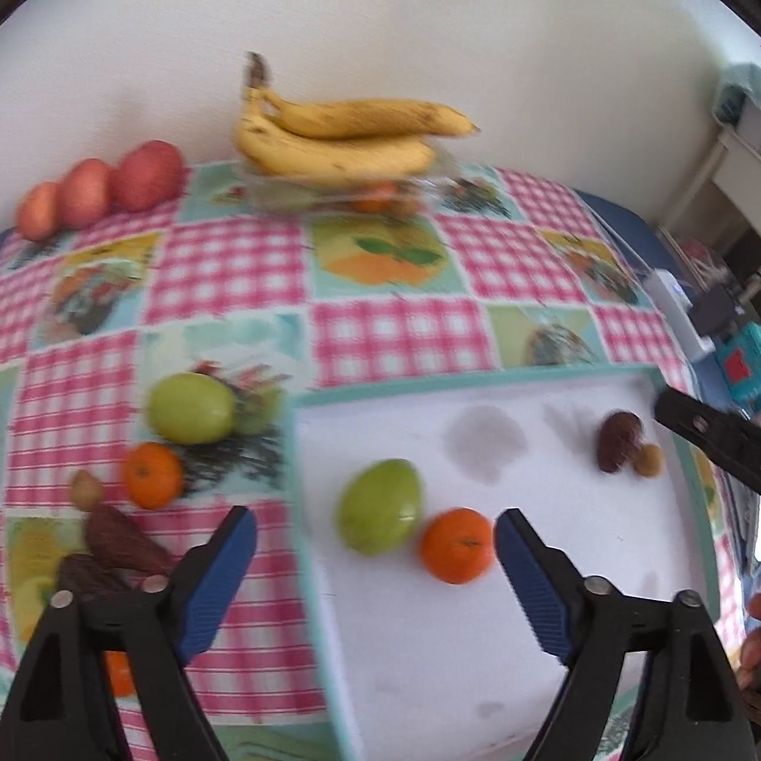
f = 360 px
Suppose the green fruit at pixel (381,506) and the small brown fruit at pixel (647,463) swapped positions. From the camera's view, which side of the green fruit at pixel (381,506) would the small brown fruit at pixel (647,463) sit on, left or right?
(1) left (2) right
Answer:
1
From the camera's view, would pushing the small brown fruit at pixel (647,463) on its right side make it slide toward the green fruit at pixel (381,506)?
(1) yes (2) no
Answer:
1
